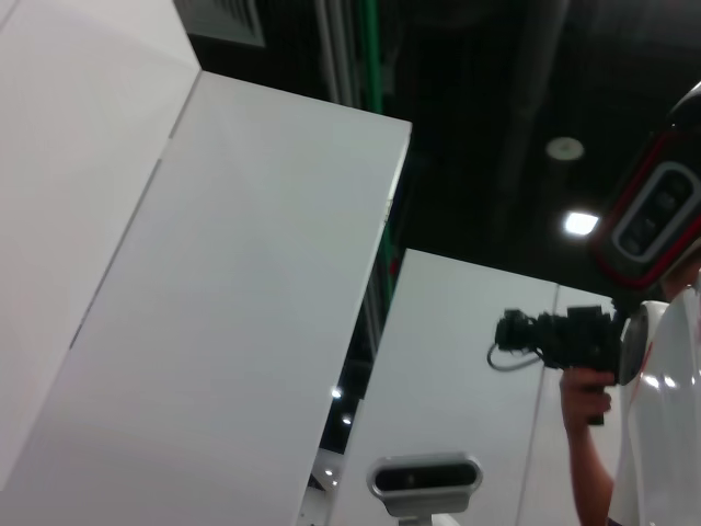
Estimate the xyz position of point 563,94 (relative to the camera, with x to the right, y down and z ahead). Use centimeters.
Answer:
(126.0, -98.6, 384.9)

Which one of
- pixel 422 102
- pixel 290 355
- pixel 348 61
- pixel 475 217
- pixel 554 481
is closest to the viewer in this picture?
pixel 290 355

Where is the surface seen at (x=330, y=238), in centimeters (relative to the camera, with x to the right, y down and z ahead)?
(-2.2, -4.7, 109.9)

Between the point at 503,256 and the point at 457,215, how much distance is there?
458 mm

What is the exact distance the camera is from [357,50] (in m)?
3.34

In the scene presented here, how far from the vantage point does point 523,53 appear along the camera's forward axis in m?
3.57

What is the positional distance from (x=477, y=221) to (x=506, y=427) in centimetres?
360.1

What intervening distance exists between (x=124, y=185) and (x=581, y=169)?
383.0cm

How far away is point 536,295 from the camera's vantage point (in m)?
1.67

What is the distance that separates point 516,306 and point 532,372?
0.17 meters

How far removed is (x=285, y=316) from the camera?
40.72 inches

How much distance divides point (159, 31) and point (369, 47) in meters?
2.29

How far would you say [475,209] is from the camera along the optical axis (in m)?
4.89

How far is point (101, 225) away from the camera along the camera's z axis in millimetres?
1010

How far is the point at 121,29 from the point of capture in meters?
0.97

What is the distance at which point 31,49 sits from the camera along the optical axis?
0.80 m

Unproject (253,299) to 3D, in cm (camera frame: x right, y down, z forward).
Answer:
(-14.0, 5.2, 104.3)

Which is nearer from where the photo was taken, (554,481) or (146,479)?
(146,479)

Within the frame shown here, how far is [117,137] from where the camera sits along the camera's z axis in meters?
1.01

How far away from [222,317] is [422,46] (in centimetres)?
309.5

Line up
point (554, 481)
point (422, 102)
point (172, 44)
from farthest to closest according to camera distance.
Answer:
point (422, 102), point (554, 481), point (172, 44)

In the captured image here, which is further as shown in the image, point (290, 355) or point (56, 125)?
point (290, 355)

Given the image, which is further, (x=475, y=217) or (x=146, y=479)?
(x=475, y=217)
